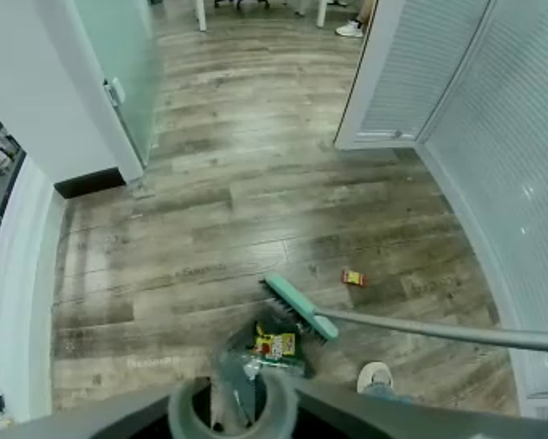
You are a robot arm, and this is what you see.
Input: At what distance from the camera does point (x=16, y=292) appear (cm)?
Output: approximately 51.0 centimeters
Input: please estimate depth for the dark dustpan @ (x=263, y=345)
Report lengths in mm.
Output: approximately 613 millimeters
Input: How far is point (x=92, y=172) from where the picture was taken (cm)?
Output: approximately 80.6 centimeters
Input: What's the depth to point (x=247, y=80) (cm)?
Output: approximately 141.5 centimeters
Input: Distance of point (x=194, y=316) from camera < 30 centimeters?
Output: no
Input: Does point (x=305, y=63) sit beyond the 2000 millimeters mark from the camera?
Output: no
